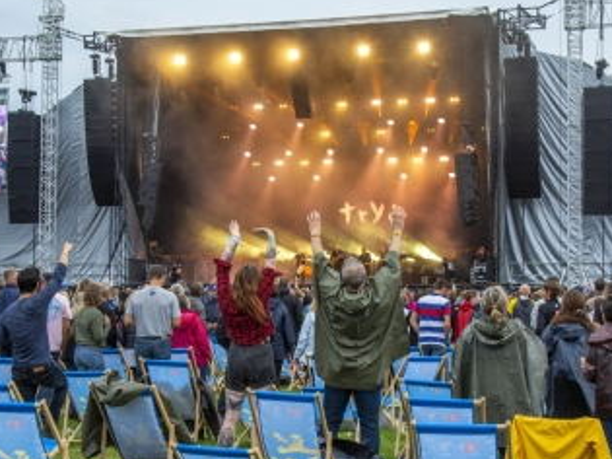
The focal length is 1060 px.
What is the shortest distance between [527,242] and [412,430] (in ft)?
63.3

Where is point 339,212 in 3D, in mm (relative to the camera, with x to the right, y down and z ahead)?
(888, -442, 28548)

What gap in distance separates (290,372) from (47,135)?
12.3 metres

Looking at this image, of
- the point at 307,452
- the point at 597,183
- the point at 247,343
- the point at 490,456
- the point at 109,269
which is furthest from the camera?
the point at 109,269

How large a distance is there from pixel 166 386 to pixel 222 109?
58.0ft

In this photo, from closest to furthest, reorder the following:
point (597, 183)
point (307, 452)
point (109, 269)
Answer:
point (307, 452), point (597, 183), point (109, 269)

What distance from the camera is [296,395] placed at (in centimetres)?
566

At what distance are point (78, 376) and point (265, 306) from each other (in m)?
1.38

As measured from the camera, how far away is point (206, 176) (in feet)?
84.0

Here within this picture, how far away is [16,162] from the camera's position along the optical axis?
2266 centimetres

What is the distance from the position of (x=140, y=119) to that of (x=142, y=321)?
528 inches

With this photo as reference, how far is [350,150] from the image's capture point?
91.6 feet

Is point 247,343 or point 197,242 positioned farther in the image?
point 197,242

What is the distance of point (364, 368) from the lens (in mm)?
5870

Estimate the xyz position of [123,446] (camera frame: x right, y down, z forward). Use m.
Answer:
(-1.07, 1.27, 6.24)

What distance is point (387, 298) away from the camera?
5.86 meters

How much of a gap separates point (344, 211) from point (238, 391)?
70.6 ft

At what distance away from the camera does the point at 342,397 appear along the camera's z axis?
237 inches

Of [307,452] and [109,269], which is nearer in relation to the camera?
[307,452]

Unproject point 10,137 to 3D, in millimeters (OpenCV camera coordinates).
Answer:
(-6209, -1939, 22622)

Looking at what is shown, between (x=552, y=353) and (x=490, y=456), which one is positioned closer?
(x=490, y=456)

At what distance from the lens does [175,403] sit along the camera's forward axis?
7.43 m

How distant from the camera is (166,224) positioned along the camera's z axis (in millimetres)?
25354
